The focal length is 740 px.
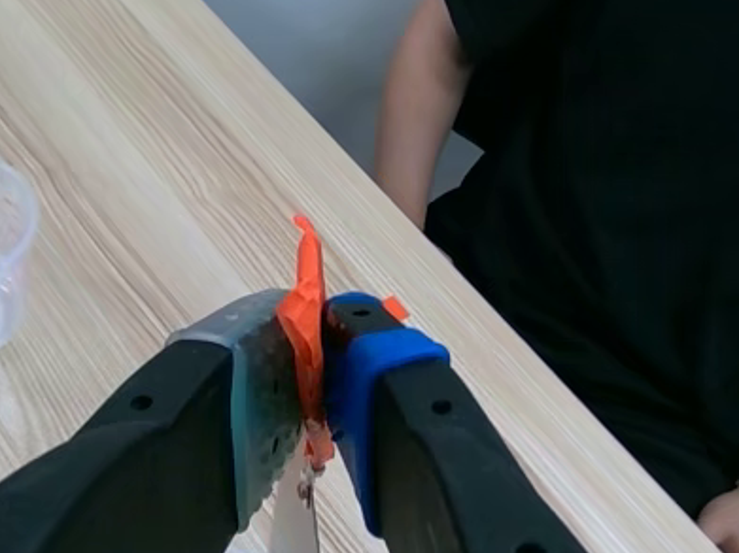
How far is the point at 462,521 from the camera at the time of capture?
7.0 centimetres

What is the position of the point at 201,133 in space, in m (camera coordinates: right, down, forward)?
(-0.128, -0.109, 0.572)

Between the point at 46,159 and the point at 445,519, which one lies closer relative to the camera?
the point at 445,519

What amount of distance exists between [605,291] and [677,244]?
73 millimetres

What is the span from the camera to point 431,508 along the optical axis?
7.8 cm

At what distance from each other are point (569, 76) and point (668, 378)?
0.290 meters

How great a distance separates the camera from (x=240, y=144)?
0.577 meters

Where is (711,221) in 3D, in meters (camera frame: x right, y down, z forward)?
(0.291, -0.047, 0.623)

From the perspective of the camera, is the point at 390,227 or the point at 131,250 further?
the point at 390,227

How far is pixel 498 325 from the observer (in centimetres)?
54.0

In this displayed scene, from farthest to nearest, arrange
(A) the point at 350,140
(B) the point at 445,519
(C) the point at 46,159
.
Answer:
(A) the point at 350,140 → (C) the point at 46,159 → (B) the point at 445,519

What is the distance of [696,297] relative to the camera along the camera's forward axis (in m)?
0.647

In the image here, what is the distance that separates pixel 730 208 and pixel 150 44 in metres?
0.501

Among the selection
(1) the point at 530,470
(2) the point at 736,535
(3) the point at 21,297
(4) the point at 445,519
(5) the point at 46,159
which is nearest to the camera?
(4) the point at 445,519

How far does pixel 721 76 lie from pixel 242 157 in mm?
383

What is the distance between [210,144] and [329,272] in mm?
142

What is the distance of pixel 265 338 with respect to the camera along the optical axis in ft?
0.368

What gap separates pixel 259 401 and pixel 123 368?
34.8 cm

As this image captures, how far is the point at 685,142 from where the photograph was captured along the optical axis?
613mm

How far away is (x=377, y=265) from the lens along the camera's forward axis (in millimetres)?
542

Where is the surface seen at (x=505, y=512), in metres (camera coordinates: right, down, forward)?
(0.013, 0.023, 0.071)

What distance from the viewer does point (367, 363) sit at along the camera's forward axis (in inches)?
4.02

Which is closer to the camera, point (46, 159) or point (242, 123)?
point (46, 159)
